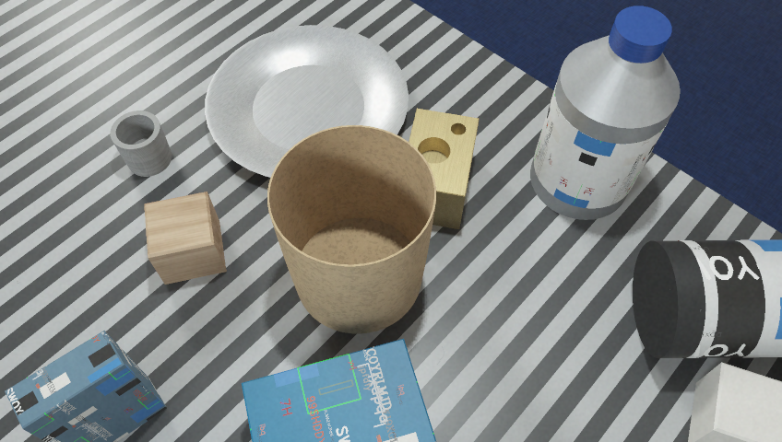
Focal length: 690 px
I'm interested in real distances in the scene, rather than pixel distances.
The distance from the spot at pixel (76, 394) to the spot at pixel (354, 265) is 148 millimeters.
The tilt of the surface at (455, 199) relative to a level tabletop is 89°.
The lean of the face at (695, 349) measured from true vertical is 9°.
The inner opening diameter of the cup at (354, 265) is 88 millimeters.
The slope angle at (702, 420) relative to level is 90°.
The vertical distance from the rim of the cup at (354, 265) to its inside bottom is 95 millimeters.
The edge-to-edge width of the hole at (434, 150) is 22 millimeters.
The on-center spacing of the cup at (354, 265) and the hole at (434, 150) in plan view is 86 millimeters.
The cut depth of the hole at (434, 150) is 15 millimeters.
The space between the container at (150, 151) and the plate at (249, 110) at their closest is 30 millimeters.
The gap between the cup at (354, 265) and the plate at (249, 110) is 28 millimeters.
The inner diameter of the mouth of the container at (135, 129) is 26 millimeters.
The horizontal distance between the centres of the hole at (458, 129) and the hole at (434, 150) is 24 millimeters.
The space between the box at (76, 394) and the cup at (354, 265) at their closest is 97 millimeters.
